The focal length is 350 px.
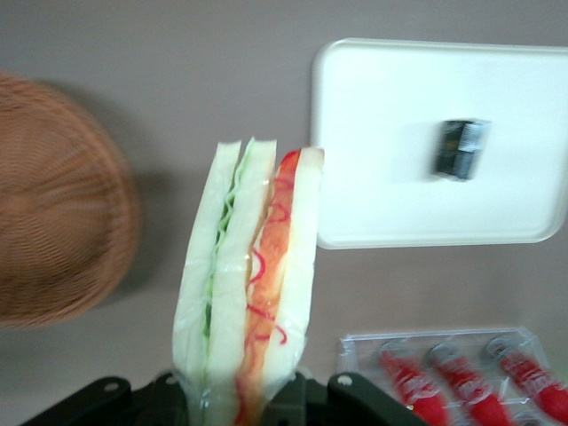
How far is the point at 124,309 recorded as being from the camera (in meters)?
0.483

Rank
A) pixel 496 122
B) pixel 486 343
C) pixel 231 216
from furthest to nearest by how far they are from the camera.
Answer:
pixel 486 343 → pixel 496 122 → pixel 231 216

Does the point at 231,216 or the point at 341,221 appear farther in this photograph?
the point at 341,221

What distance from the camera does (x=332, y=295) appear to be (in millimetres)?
512

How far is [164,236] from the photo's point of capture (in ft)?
1.517

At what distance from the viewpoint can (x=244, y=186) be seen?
5.62 inches

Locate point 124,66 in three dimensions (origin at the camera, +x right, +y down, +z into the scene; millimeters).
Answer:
(-192, -179, 405)

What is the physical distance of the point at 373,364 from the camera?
55.0 cm

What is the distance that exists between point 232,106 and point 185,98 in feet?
0.185

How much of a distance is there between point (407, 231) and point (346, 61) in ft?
0.808

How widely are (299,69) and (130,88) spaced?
0.206m

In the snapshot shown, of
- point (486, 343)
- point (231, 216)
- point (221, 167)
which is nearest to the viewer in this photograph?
point (231, 216)

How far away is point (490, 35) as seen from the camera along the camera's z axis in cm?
43.9

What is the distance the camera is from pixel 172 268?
47.5cm

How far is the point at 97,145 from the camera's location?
14.66 inches

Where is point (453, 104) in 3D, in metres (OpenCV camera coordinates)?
(0.221, -0.150, 0.454)

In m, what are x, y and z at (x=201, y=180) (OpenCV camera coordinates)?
(-0.110, -0.048, 0.449)

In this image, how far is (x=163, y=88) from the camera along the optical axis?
1.364 feet

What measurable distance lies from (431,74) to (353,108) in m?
0.110

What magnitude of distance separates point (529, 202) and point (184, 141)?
1.638 ft

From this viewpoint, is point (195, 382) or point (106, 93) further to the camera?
point (106, 93)

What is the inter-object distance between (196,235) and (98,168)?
13.97 inches

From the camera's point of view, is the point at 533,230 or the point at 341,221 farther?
the point at 533,230
